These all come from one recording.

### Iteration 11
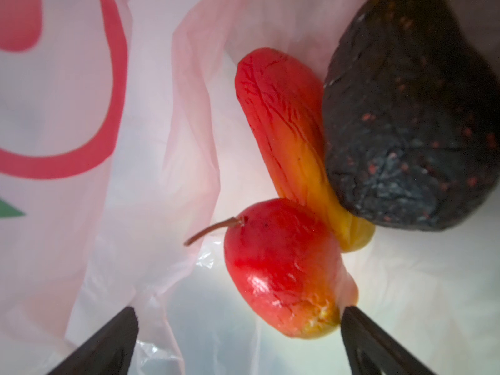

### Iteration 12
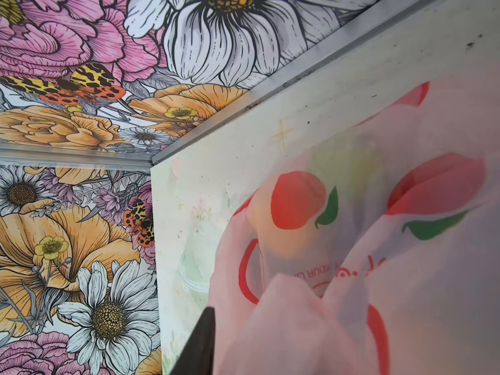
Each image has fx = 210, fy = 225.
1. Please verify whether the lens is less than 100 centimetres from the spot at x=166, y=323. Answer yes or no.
yes
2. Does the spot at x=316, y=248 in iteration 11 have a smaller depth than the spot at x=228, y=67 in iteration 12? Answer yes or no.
yes
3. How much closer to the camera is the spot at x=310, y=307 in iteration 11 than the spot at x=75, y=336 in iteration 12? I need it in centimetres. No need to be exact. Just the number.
45
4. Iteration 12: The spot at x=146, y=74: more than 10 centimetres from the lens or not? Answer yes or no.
yes
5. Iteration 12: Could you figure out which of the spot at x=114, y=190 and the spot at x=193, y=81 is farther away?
spot at x=114, y=190
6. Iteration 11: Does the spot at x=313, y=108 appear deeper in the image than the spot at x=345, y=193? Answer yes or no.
yes
